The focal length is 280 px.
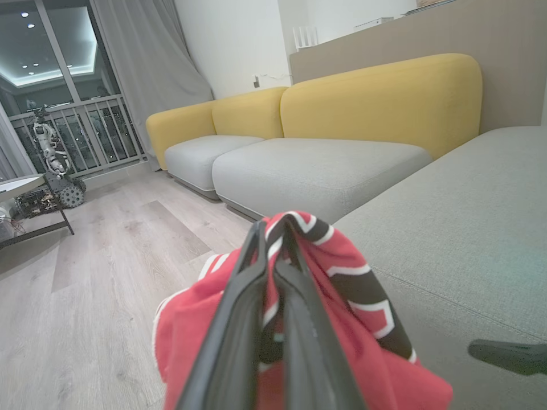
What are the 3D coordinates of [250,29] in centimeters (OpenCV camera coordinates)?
(-20.7, -159.5, 245.6)

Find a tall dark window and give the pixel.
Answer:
[57,73]

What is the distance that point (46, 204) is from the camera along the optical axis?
8.840 feet

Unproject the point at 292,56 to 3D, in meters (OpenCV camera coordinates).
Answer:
(0.147, -1.168, 2.133)

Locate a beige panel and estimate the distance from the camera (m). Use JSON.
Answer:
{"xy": [416, 34], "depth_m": 1.320}

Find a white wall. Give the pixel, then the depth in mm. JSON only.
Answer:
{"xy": [233, 40], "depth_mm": 2717}

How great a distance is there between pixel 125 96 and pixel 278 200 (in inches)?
118.32

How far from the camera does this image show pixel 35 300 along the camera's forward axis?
50.67 inches

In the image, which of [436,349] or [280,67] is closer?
[436,349]

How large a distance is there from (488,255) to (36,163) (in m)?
3.90

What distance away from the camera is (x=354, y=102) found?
1433 mm

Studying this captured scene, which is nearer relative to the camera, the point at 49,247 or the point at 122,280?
the point at 122,280

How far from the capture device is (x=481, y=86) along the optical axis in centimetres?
114.8

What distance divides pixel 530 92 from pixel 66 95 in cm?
427.8

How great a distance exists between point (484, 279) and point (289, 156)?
0.97 m

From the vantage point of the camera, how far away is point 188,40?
349.6 centimetres

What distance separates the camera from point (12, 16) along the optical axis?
2878 mm

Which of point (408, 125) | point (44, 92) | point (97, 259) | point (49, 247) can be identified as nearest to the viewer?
point (408, 125)

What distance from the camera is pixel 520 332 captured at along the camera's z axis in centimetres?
35.8

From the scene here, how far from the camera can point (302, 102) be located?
5.825 ft
